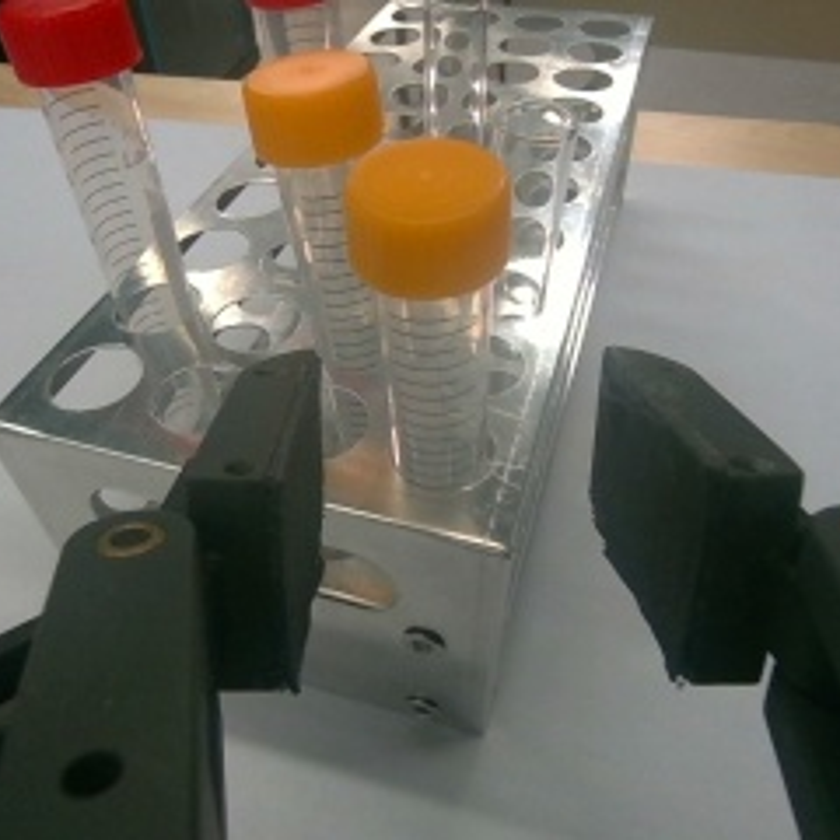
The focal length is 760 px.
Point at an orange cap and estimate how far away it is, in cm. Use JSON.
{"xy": [309, 96], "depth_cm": 11.0}
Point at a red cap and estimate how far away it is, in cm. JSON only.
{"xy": [68, 40], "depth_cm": 12.0}
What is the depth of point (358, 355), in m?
0.150
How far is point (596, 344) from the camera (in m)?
0.266
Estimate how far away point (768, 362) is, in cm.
25.7
